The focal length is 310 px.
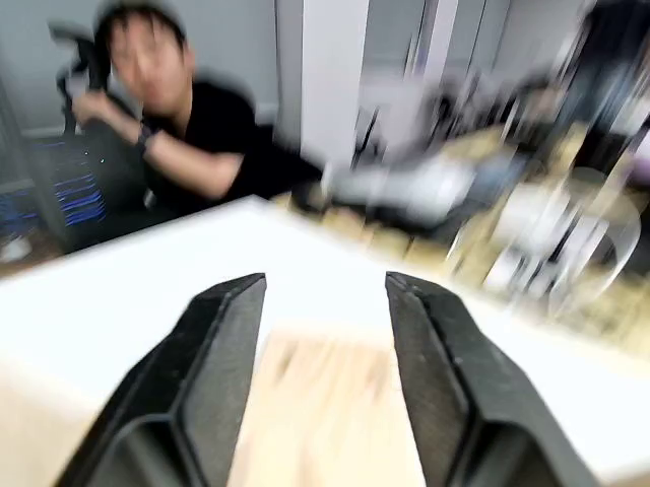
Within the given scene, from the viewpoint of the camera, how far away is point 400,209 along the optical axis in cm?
56.7

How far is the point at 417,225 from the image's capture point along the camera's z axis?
1.854 feet

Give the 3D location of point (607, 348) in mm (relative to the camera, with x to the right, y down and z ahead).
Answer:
(334, 103, 361)

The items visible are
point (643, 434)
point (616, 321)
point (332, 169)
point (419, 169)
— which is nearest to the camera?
point (643, 434)

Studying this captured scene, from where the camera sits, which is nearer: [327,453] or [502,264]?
[327,453]

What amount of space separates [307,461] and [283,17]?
1666 mm

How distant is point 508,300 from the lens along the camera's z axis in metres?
0.416

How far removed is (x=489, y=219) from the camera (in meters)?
0.647

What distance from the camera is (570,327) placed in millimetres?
384

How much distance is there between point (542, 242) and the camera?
1.464 ft

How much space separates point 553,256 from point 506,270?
0.223 ft

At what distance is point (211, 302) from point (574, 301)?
0.479 m

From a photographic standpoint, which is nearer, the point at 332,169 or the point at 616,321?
the point at 616,321

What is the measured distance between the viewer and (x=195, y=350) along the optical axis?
6.0 centimetres

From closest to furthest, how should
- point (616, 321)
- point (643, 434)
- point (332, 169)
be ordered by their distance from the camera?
point (643, 434)
point (616, 321)
point (332, 169)

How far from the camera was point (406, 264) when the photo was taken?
19.46 inches

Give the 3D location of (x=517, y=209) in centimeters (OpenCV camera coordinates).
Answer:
(30.3, -8.2, 48.6)

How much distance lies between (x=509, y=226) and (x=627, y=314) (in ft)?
0.617

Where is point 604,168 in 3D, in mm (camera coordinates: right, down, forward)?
(729, -241, 799)

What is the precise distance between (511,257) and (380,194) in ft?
0.784

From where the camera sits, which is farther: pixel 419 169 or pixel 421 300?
pixel 419 169

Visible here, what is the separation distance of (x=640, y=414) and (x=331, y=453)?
0.301 metres

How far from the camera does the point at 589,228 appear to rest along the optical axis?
437 mm
